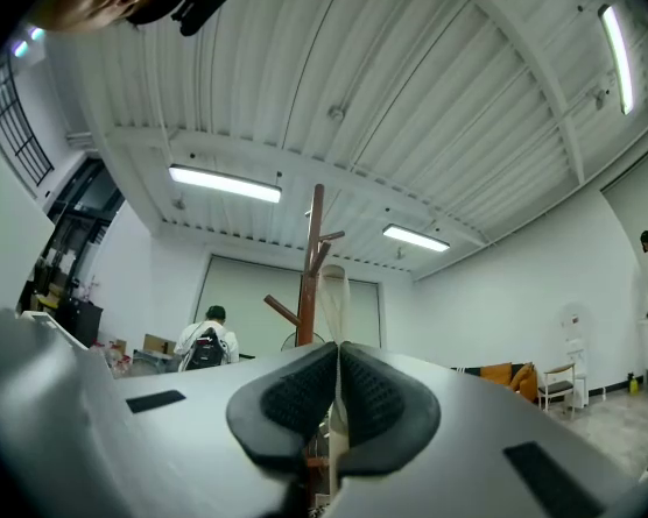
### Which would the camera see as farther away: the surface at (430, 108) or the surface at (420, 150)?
The surface at (420, 150) is the farther one.

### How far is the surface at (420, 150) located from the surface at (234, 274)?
About 632 centimetres.

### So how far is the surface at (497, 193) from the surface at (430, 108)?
Approximately 302 centimetres.

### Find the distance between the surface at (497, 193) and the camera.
311 centimetres, roughly.

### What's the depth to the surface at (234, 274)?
About 581 centimetres from the camera.

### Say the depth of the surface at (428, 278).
It's 663 centimetres away.

